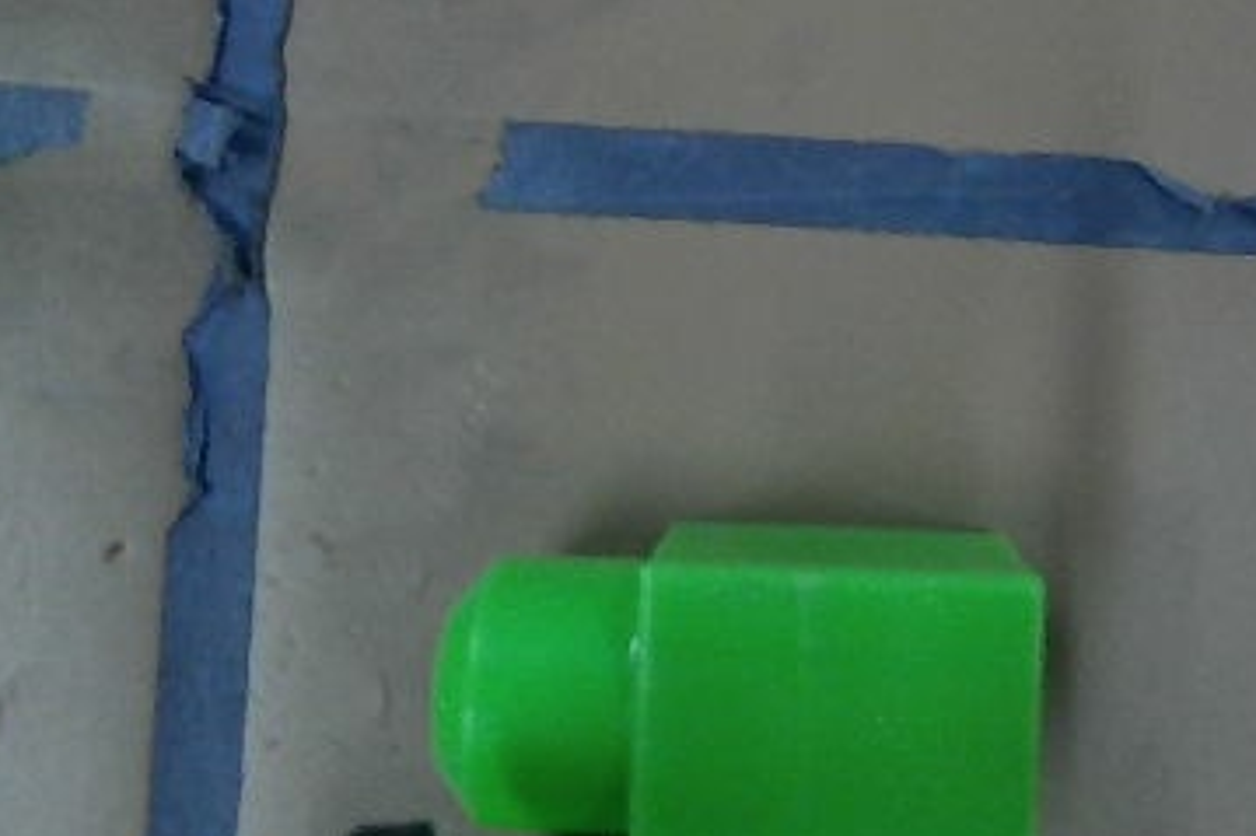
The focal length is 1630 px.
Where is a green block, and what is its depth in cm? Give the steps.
Pixel: (792, 708)
Endpoints: (477, 816), (1033, 816)
Size in pixels = 1033 - 477 = 556 px
Real size ≈ 5.4 cm
Depth = focal length × real size / size in pixels = 1630 × 5.4 / 556 = 15.8 cm
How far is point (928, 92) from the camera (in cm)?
18.2
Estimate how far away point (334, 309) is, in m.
0.182
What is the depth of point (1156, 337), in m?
0.182
